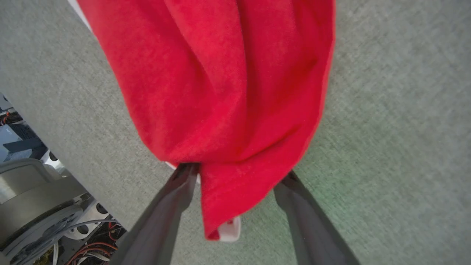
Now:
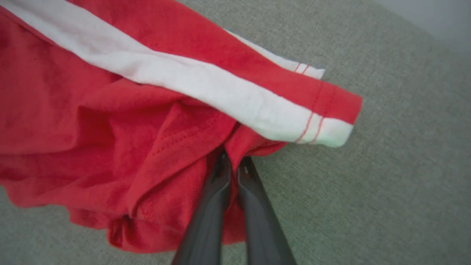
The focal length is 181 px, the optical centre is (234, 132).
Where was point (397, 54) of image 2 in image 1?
out of view
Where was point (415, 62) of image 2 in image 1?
out of view
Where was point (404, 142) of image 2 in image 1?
out of view
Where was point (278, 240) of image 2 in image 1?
on the gripper
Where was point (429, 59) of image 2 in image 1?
out of view
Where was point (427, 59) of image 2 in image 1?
out of view
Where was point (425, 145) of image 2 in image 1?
out of view
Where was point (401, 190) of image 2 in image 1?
out of view
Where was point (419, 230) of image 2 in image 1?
out of view
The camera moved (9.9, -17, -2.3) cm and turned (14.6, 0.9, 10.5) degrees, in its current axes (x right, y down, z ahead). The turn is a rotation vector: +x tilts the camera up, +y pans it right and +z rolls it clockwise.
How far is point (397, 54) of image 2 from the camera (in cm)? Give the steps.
Match in image 1: out of view, so can't triangulate
Estimated depth ≈ 13.7 cm
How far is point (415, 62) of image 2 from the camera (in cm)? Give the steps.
Match in image 1: out of view, so can't triangulate
Estimated depth ≈ 13.4 cm
